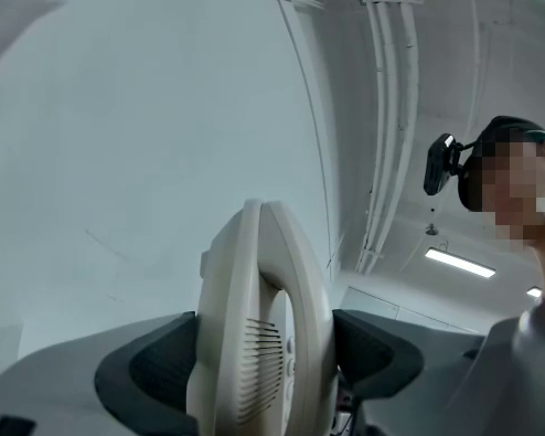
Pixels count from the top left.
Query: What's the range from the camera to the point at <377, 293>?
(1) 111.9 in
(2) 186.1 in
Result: 1
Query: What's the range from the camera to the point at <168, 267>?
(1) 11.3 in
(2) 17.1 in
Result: 2
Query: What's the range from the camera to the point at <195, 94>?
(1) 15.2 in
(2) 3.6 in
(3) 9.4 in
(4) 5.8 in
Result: 1
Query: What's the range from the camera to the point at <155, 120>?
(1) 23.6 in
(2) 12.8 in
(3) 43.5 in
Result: 2
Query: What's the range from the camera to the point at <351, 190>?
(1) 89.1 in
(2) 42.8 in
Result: 1
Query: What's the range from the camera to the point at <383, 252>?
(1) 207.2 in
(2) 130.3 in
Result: 2
